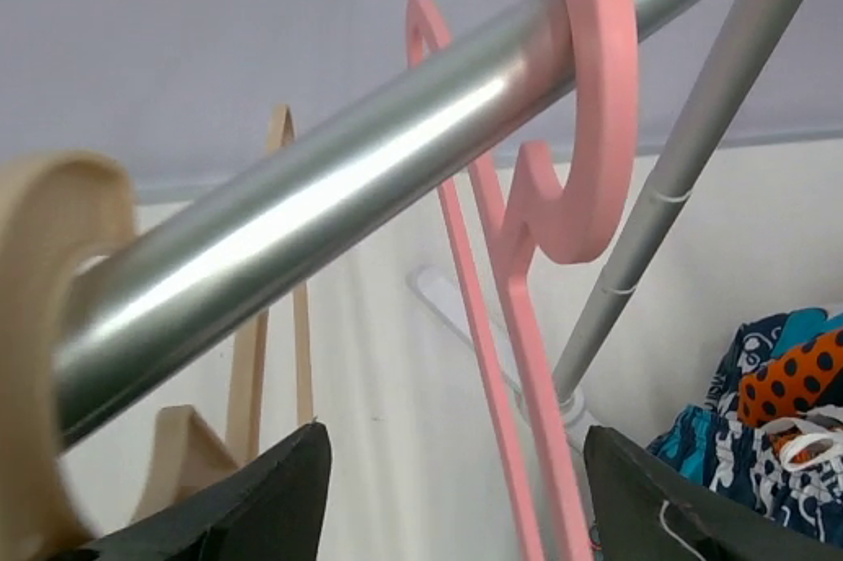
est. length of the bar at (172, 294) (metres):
0.100
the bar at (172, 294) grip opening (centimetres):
1.9
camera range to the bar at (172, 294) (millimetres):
95
